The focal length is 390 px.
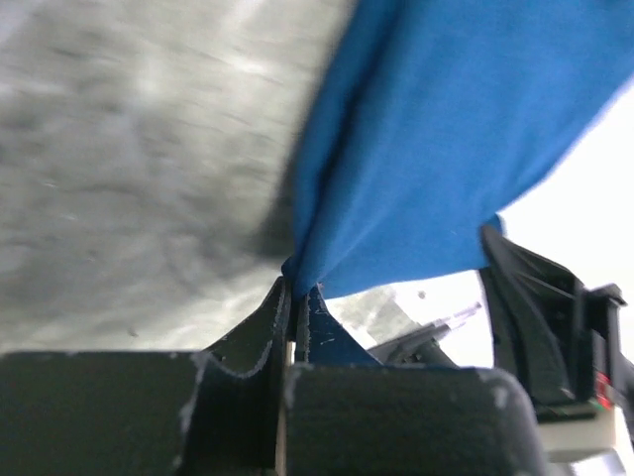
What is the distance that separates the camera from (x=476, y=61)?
14.9 cm

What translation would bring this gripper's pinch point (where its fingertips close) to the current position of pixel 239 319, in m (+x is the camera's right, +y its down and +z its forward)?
(-0.030, 0.019, 0.031)

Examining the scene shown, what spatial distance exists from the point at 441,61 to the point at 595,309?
223 millimetres

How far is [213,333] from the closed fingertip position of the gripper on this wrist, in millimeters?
54

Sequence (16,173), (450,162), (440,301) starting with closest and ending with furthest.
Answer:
1. (16,173)
2. (450,162)
3. (440,301)

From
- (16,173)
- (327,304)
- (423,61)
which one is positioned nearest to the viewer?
(16,173)

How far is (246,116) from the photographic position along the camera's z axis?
0.106 m

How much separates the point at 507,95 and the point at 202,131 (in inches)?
5.87

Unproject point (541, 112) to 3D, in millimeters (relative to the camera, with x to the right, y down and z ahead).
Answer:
(126, -71, 214)

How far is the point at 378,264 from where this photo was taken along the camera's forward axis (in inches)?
8.51

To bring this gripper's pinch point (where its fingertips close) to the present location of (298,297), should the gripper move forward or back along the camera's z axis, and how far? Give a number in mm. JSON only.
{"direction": "back", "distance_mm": 28}

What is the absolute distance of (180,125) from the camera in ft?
0.314

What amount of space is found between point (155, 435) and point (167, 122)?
0.080 m

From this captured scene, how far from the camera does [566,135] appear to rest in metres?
0.253

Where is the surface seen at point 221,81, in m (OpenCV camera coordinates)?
(-0.023, -0.039, 0.095)

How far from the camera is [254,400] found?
0.155 feet

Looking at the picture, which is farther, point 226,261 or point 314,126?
point 226,261

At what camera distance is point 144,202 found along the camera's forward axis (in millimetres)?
104

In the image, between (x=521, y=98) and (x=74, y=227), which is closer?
(x=74, y=227)

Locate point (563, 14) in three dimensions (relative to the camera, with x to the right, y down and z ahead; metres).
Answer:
(0.106, -0.097, 0.164)

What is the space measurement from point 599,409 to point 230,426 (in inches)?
9.48

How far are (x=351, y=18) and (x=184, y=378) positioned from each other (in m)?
0.106

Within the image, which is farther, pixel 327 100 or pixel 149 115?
pixel 327 100

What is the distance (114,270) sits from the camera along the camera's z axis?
4.43 inches

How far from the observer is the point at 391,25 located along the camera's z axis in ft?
0.373

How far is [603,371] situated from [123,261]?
0.853 ft

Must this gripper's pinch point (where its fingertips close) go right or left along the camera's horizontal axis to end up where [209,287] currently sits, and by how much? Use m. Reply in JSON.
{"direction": "left", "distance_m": 0.035}
